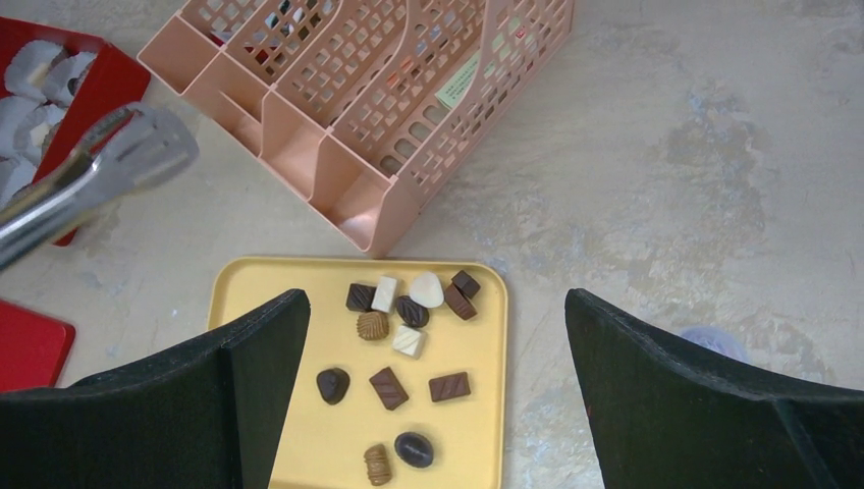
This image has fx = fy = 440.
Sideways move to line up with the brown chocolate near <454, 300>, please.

Right 0.6in

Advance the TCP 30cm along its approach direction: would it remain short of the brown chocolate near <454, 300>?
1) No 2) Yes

1

